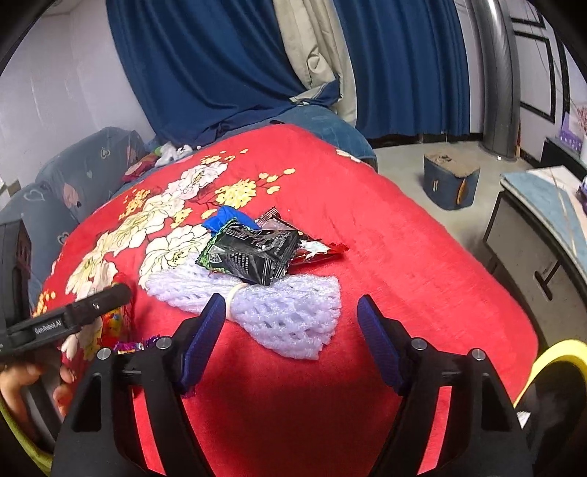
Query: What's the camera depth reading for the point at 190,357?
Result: 7.1 centimeters
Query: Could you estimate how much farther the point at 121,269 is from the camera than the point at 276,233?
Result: 8.1 centimeters
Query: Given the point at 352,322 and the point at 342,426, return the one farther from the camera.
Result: The point at 352,322
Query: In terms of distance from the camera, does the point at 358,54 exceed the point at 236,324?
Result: Yes
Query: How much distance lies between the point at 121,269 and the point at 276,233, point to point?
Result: 23.9 centimeters
